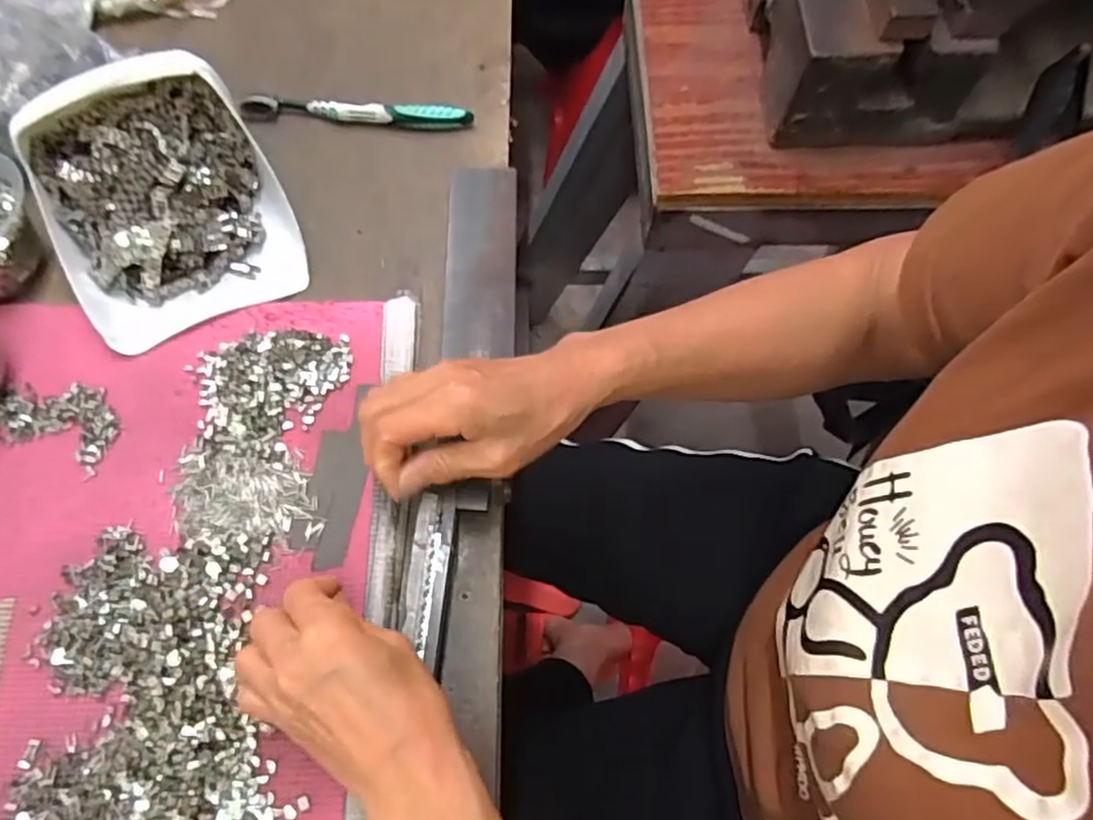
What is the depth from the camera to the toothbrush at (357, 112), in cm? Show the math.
Edge pixels: (240, 109), (474, 120)
Actual size across the line of sight ≈ 18.5 cm
Apparent size = sqrt((474 - 240)^2 + (120 - 109)^2) = 234 px
Focal length ≈ 660 px
Distance = focal length * actual size / apparent size = 660 * 18.5 / 234 = 52.2 cm
